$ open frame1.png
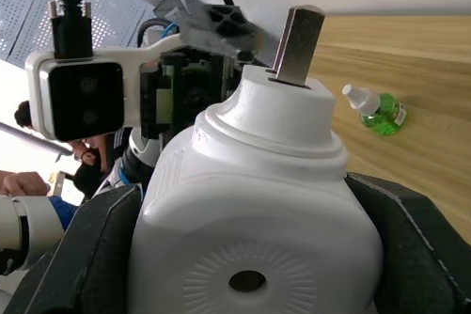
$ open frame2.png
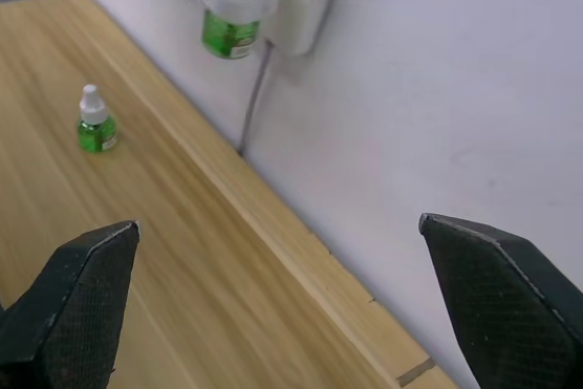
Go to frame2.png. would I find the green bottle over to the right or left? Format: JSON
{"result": "left"}
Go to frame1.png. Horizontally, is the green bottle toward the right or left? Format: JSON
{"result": "right"}
